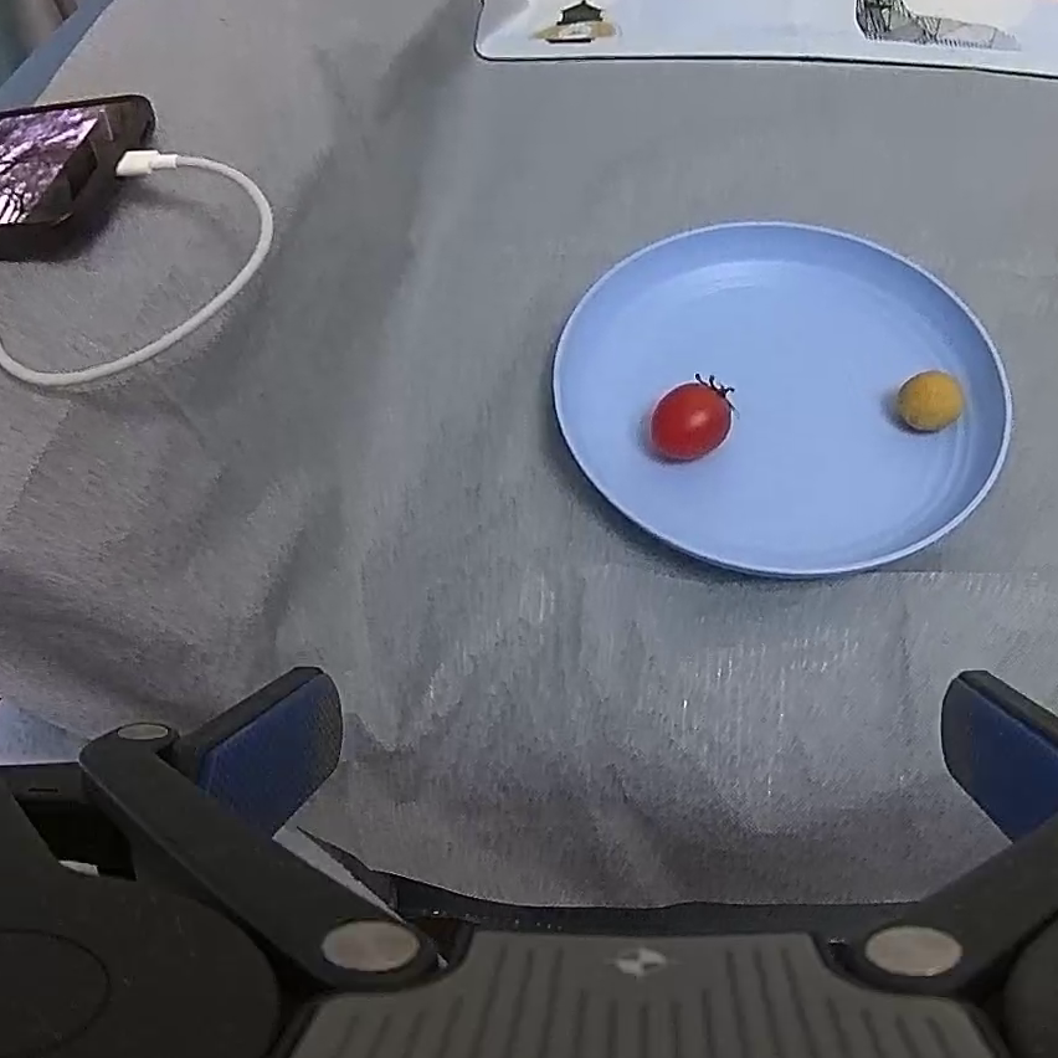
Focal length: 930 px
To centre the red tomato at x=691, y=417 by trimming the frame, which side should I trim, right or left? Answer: Left.
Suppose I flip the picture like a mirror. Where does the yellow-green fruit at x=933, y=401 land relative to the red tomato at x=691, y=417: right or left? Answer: Left.
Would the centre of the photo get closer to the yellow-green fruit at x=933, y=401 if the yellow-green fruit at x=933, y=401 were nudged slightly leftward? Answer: Yes.
